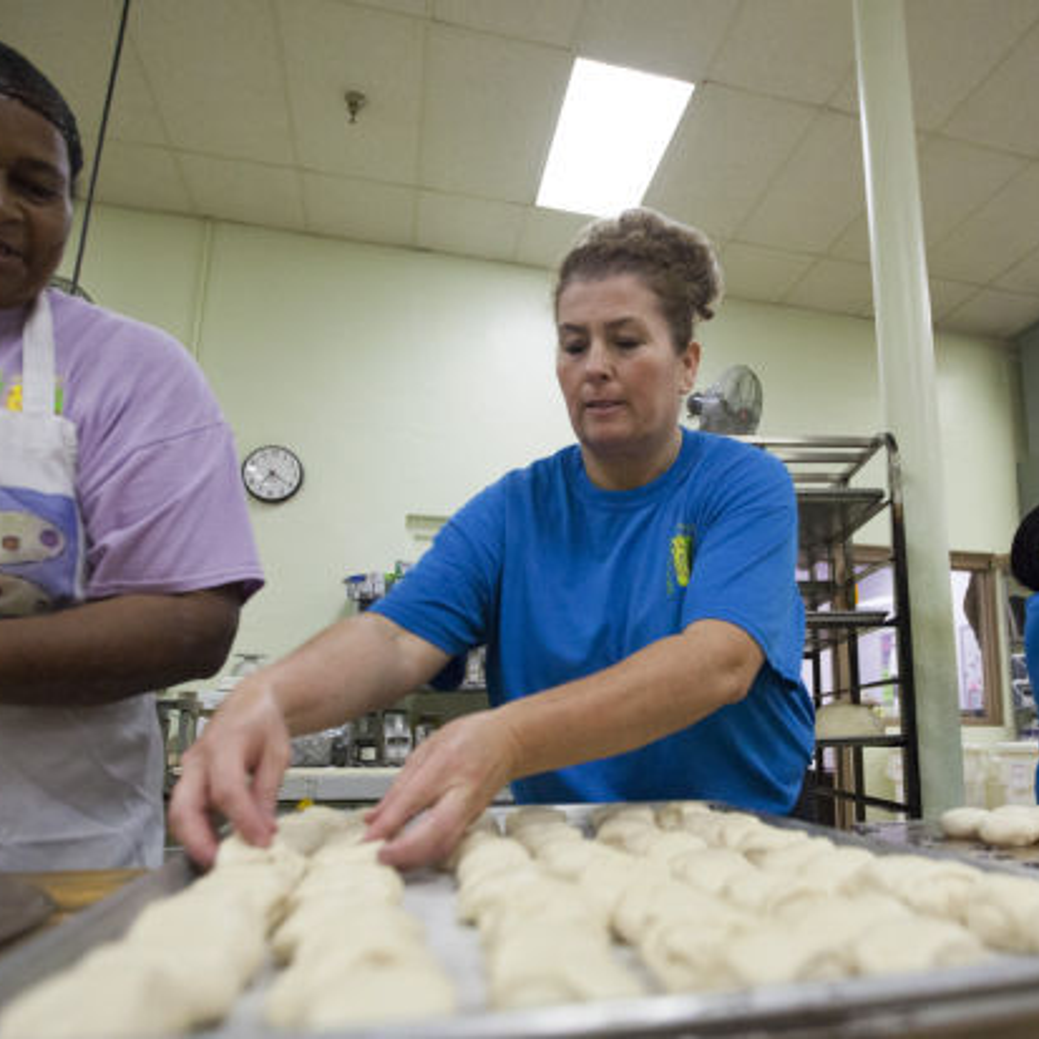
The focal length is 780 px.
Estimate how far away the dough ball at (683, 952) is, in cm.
51.0
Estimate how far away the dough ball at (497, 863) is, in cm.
70.2
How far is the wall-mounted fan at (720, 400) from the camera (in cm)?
285.2
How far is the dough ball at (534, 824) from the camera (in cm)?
90.4
